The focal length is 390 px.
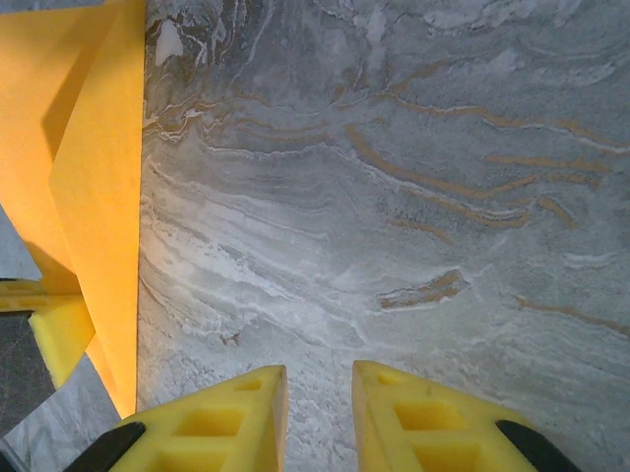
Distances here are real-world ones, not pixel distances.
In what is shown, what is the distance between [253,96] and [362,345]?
90 millimetres

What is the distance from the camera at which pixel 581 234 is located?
0.249 feet

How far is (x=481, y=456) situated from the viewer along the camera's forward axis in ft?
0.190

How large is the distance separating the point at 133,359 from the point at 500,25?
0.206 m

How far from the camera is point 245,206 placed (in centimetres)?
13.8

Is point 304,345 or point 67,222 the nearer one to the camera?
point 304,345

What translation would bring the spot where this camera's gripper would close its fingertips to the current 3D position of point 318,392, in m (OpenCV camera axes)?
(0.000, 0.014, 0.028)

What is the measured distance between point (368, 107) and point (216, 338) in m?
0.105

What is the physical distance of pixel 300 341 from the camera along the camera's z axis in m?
0.124

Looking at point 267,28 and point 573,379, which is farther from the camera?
point 267,28

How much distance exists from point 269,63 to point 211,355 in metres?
0.113

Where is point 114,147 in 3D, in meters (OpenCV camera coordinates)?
(-0.091, -0.040, 0.172)

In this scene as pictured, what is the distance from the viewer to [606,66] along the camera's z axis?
7.2 cm

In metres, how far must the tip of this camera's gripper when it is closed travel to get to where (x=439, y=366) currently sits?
0.030

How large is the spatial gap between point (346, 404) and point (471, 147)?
3.14 inches

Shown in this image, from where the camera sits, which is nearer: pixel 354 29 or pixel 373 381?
pixel 373 381

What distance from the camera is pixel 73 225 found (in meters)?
0.162

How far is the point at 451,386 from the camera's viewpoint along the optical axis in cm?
9.4

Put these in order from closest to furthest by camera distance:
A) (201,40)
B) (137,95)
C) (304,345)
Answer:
(304,345) → (201,40) → (137,95)

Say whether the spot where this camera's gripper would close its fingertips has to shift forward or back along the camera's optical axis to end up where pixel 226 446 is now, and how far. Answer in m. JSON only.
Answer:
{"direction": "back", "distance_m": 0.035}

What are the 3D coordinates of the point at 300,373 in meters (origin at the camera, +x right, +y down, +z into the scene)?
(-0.005, 0.045, 0.125)

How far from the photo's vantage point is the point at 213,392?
75 mm

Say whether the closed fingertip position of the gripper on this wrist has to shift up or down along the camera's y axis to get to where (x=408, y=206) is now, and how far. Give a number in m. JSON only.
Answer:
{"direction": "up", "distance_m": 0.043}

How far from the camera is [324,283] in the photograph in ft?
0.385

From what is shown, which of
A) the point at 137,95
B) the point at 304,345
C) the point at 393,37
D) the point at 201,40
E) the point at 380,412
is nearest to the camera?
the point at 380,412

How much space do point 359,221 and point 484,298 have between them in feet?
0.125

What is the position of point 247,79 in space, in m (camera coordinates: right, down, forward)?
(-0.024, -0.055, 0.134)
